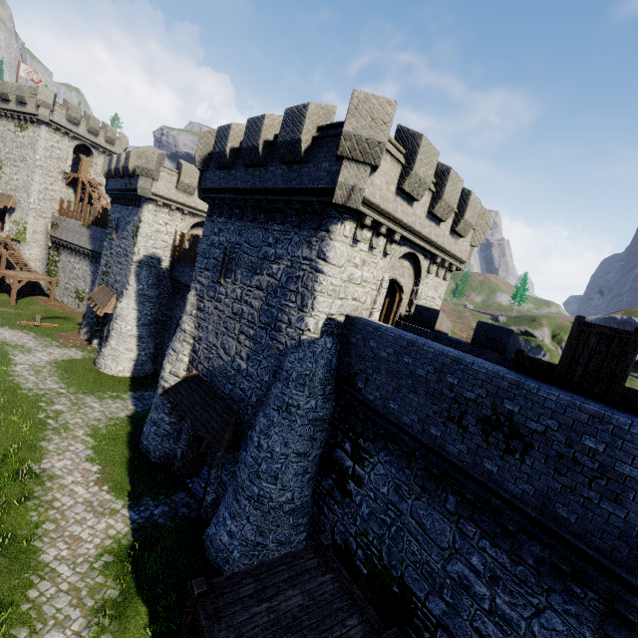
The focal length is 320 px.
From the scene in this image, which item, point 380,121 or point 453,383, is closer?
point 453,383

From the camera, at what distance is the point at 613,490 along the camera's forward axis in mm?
5754

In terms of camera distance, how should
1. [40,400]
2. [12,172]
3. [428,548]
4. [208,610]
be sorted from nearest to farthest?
[208,610] → [428,548] → [40,400] → [12,172]

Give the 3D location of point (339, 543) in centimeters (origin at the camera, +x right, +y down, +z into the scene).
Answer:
(73, 806, 1144)

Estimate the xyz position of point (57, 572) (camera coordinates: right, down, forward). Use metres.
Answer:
(-8.55, 8.29, 10.42)

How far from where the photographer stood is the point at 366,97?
927 cm

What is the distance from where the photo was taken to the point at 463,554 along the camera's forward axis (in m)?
8.09

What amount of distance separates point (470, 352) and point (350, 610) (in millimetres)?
8895

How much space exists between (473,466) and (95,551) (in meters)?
13.3

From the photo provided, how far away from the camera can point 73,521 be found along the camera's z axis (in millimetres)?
12359

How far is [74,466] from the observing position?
15.1 m

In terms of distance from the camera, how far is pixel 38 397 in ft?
64.4

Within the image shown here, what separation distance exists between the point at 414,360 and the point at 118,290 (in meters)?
26.1

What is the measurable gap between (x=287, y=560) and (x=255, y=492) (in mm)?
2524

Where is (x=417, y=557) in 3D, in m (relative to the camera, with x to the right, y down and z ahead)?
(2.79, 6.78, 9.05)

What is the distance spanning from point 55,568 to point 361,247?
49.0ft

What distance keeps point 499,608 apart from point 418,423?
4287 mm

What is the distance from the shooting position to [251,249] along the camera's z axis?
13.9 meters

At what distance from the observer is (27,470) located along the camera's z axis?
46.4 ft

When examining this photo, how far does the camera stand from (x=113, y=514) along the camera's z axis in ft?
42.7

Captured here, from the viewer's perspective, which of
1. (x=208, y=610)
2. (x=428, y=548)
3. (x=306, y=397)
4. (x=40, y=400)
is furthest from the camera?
(x=40, y=400)

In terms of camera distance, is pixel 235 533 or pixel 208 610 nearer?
pixel 208 610

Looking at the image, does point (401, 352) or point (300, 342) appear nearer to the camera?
point (401, 352)
